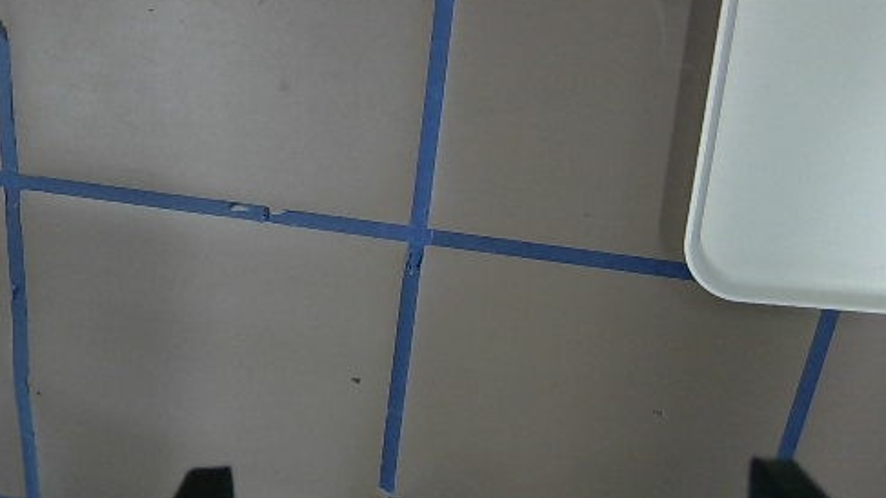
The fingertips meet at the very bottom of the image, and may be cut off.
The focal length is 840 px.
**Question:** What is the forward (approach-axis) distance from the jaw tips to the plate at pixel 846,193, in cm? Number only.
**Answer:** 29.4

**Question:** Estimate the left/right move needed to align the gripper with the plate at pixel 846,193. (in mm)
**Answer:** right by 214

